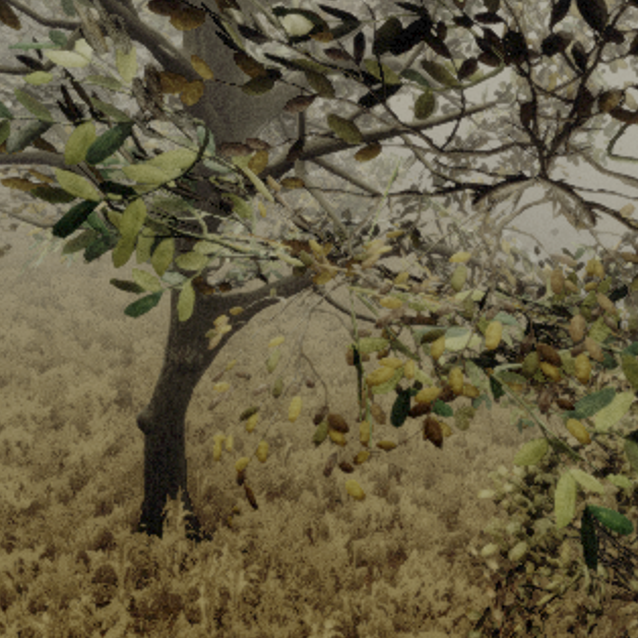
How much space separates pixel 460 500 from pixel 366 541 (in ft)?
5.46

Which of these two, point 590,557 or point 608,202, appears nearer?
point 590,557

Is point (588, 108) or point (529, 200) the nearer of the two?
point (588, 108)

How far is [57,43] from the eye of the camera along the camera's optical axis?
2.51 meters

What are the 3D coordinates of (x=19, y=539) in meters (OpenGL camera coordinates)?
(-2.98, -2.26, -7.42)

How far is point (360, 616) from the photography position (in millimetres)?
6482

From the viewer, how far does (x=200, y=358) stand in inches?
274

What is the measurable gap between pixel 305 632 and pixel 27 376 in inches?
273

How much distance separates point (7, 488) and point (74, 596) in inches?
83.3

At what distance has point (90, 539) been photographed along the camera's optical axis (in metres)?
7.34

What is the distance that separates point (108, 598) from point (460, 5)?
257 inches

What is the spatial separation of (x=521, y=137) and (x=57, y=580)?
7658mm

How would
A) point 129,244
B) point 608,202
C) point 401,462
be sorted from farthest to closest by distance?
point 608,202 → point 401,462 → point 129,244

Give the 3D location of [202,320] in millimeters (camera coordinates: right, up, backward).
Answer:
(-1103, -7, -6876)

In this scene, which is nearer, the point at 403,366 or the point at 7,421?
the point at 403,366

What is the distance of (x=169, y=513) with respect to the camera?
23.8ft

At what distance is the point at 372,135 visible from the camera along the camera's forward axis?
13.3 ft

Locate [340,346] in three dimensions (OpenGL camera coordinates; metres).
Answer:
(0.51, -0.54, -12.91)

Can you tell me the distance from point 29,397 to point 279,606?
6.04m

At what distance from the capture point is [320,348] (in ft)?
42.1

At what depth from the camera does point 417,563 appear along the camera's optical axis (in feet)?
22.5

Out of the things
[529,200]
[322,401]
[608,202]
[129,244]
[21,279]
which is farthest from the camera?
[608,202]
